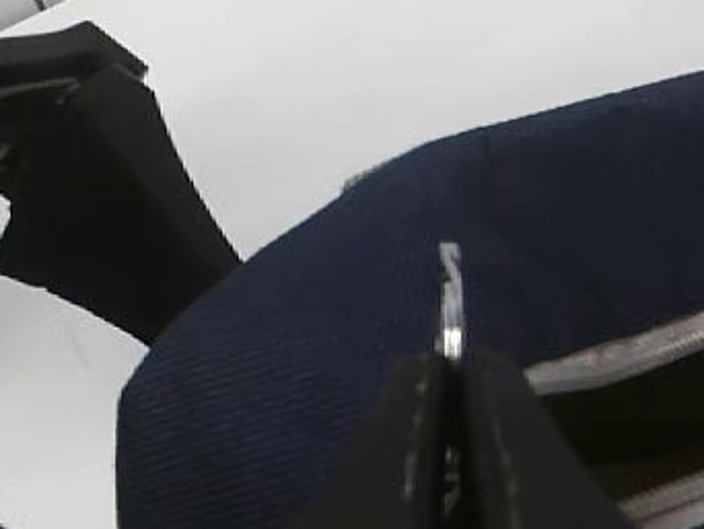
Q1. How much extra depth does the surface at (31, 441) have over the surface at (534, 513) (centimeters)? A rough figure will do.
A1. 39

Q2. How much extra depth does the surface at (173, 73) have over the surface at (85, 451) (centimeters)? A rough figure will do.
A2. 20

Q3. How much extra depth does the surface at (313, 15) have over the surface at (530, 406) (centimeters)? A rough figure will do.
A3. 57

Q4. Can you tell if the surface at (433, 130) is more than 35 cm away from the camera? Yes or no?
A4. yes

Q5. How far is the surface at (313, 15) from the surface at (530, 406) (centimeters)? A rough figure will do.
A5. 60

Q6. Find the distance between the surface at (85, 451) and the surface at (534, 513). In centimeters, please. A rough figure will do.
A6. 41

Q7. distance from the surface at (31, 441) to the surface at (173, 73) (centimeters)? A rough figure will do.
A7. 28

